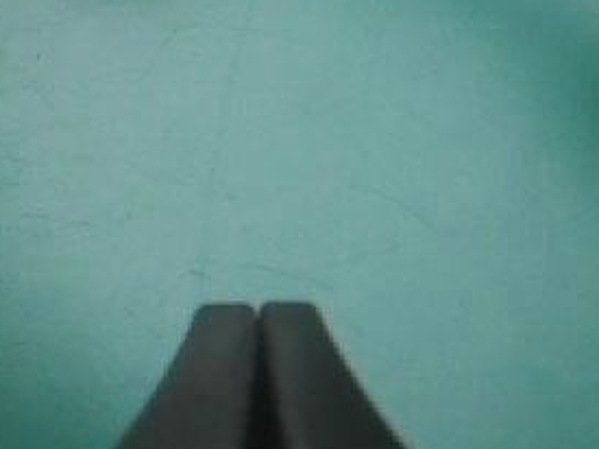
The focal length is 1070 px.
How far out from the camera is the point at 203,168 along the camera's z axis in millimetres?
377

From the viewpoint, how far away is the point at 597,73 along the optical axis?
16.21 inches

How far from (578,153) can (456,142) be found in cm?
4.7

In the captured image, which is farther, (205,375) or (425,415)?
(425,415)

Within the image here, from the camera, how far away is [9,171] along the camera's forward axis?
1.195ft

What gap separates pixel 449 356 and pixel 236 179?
9.6 cm

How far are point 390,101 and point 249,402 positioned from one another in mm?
306

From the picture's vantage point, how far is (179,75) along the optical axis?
1.249 feet

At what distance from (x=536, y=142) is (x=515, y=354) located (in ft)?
0.25

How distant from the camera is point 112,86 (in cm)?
37.6

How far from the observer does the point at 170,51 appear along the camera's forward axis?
1.252 feet

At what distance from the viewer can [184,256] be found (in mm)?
371

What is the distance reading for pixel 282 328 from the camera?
0.11 meters

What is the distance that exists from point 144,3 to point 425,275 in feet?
0.46

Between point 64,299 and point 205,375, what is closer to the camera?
point 205,375

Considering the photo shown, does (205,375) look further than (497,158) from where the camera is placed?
No

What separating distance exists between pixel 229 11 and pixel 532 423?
7.05 inches

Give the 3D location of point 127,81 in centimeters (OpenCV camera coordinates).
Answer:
(-6.1, -5.0, 37.7)

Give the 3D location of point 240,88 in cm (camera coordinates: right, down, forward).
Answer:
(-2.1, -4.9, 38.4)

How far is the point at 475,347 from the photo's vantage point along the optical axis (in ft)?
1.26

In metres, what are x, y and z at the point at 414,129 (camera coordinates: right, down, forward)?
(0.042, -0.035, 0.394)
